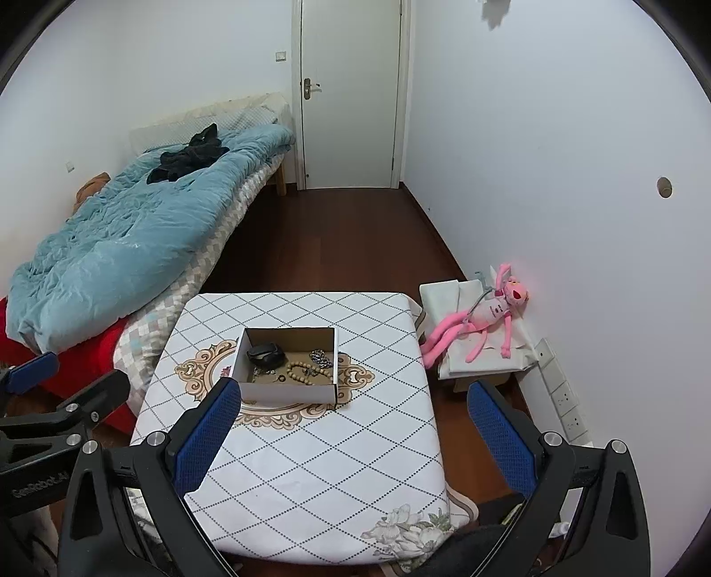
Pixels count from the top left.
Determine whether the surface at x=425, y=392 is located at a distance greater than 70 centimeters from the camera. Reply YES or NO.
=> NO
distance from camera to the surface at x=172, y=100? Tell me briefly.
=> Roughly 145.4 centimeters from the viewpoint.
Estimate how far from the lens the surface at x=182, y=328 is. Tell me briefly.
=> I'd estimate 54.8 centimeters.
what's the gap in depth from the surface at x=530, y=154 to the surface at x=290, y=131
Tell me briefly.
=> 96.6 centimeters behind.
Looking at this photo, what's the depth of the surface at x=342, y=155? Tell me briefly.
=> Depth: 206.8 centimeters.
distance from the surface at x=425, y=392 to the surface at x=530, y=154? Tell me briefly.
=> ~81.4 centimeters
How far does the surface at x=217, y=438 lie from the point of view of this shot? Tell me briefly.
=> Looks like 8.2 centimeters.
Find the real distance, not the image one, between the surface at x=290, y=131 and the surface at x=172, y=100. Tell me briefly.
=> That's roughly 120.8 centimeters.
